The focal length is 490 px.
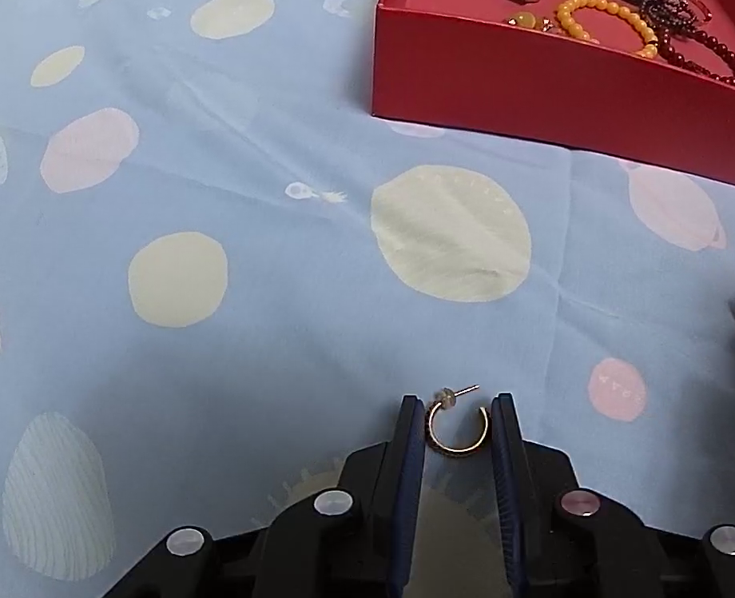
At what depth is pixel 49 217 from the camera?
15.6cm

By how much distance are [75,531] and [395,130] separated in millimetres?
170

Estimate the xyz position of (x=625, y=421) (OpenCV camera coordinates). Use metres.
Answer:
(0.074, 0.037, 0.126)

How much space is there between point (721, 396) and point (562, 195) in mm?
90

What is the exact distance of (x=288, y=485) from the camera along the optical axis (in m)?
0.120

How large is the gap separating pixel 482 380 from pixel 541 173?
0.269 feet

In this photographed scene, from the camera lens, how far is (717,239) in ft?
0.506

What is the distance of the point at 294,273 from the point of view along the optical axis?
0.481ft

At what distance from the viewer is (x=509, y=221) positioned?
15.5cm

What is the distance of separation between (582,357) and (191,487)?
4.59 inches

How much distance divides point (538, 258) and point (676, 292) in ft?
0.171

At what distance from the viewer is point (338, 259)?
0.149 meters

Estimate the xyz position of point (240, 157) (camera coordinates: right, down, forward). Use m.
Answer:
(-0.047, -0.050, 0.167)

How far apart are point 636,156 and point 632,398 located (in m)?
0.099

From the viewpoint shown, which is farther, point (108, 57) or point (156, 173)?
point (108, 57)

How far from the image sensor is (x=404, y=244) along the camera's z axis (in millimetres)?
151

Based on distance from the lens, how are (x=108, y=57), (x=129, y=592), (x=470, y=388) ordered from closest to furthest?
(x=129, y=592) → (x=470, y=388) → (x=108, y=57)

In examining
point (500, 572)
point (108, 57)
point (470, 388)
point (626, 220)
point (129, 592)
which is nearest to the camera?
point (129, 592)

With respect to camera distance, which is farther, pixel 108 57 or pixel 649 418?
pixel 108 57

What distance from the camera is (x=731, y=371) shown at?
13.0cm

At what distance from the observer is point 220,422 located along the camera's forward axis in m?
0.127

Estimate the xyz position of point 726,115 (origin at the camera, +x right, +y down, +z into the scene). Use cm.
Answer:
(12.9, -6.8, 13.6)

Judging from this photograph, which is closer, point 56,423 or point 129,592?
point 129,592
